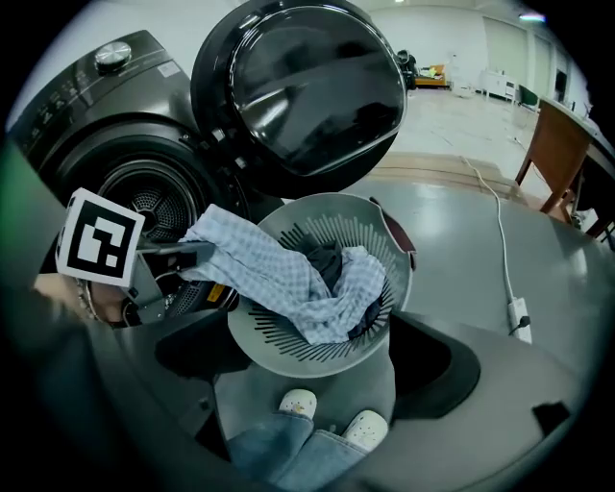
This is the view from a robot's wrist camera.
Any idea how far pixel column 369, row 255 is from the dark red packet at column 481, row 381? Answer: not visible
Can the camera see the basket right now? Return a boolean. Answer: true
